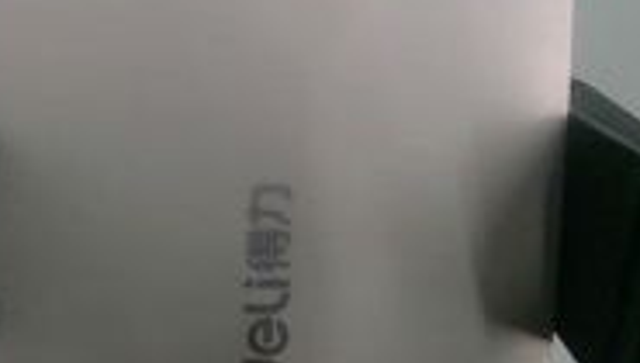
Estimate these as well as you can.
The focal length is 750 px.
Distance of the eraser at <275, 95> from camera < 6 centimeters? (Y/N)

N

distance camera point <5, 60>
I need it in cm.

In this image, the depth of point <5, 60> is roughly 7.5 centimeters.

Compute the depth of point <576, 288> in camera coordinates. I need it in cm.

The estimated depth of point <576, 288> from the camera is 9.0 centimeters.

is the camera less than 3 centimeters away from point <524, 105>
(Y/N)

N

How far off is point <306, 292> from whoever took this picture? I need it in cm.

From the lens, point <306, 292> is about 8.5 centimeters away.

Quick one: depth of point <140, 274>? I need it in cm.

The depth at point <140, 274> is 8.2 centimeters.

